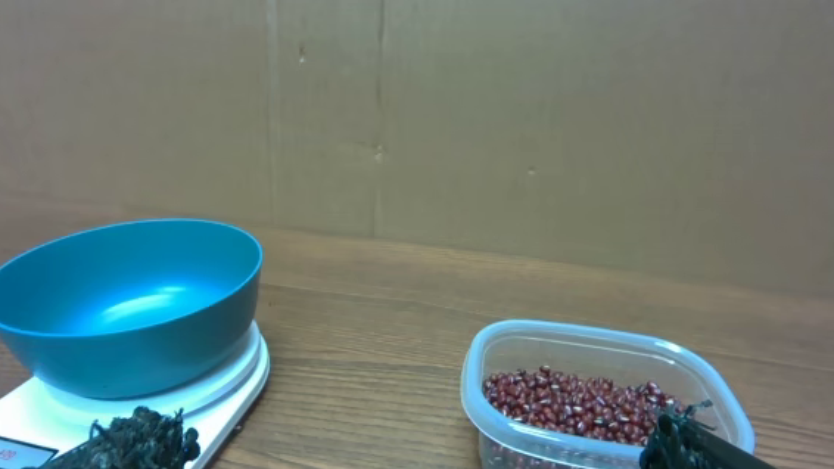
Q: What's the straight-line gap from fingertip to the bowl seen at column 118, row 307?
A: About 14.4 in.
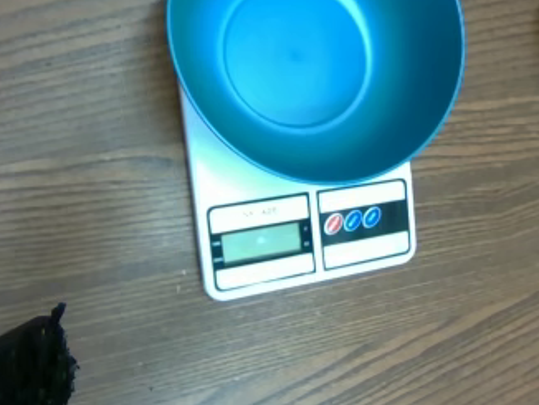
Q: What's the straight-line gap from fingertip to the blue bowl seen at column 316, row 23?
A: About 11.2 in.
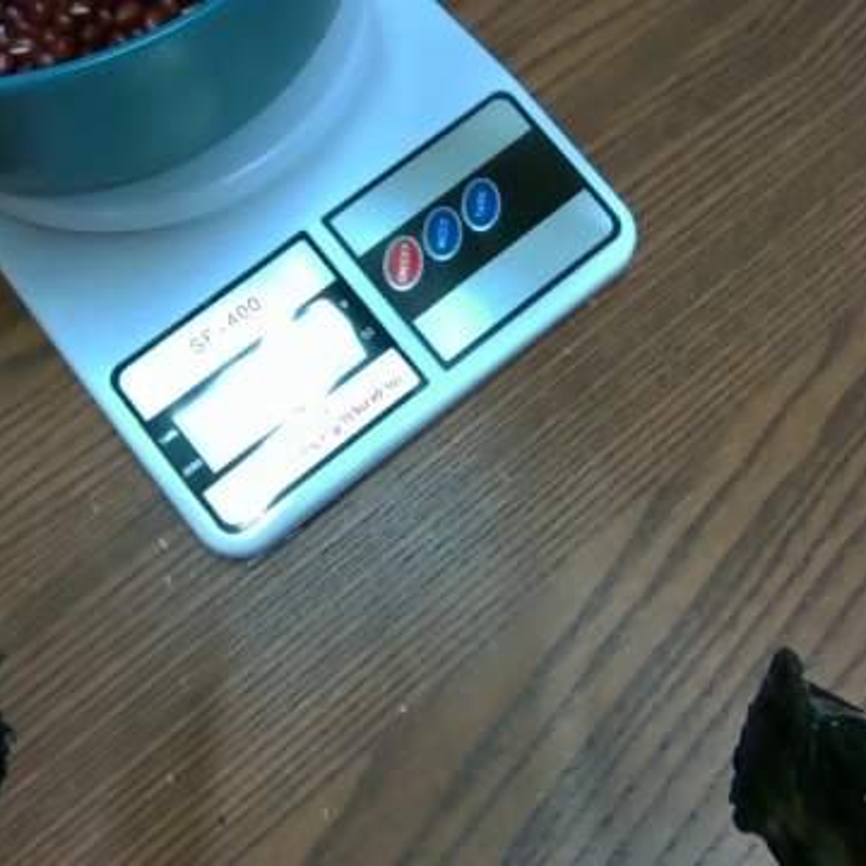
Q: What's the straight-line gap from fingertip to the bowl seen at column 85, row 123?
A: About 5.2 in.
